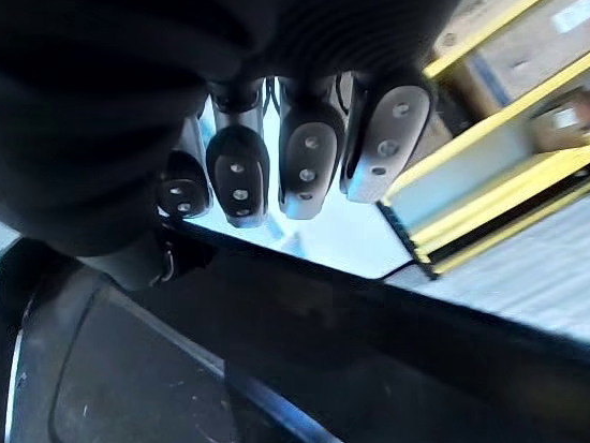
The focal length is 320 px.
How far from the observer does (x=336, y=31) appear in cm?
6.6

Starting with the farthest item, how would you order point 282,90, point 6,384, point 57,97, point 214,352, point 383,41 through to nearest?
point 6,384 → point 214,352 → point 282,90 → point 383,41 → point 57,97

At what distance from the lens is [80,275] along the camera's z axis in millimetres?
180

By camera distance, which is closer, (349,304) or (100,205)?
(100,205)

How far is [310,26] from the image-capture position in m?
0.063

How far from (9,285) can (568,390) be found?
0.285 metres

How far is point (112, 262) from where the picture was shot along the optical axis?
87 millimetres

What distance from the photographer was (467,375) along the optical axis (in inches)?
3.84

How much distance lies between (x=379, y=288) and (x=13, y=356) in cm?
23.5

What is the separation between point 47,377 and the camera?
18.6cm

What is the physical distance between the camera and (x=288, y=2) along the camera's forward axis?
5.7cm

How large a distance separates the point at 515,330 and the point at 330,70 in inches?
3.38

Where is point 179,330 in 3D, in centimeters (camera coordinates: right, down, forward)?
(-5.2, 4.9, 14.0)

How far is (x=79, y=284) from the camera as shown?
0.592 ft

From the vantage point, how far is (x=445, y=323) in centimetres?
10.2

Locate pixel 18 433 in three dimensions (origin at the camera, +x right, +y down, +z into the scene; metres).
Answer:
(-0.175, 0.135, 0.186)

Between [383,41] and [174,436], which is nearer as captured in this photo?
[383,41]

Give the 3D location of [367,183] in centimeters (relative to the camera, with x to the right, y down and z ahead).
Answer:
(2.3, -1.2, 10.8)

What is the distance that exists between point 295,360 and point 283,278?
1.14 inches

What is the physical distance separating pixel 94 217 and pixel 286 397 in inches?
4.11

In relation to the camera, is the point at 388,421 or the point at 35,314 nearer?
the point at 388,421

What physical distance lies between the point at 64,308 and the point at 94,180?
0.181 metres

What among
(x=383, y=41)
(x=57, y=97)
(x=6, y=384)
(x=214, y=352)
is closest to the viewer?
(x=57, y=97)
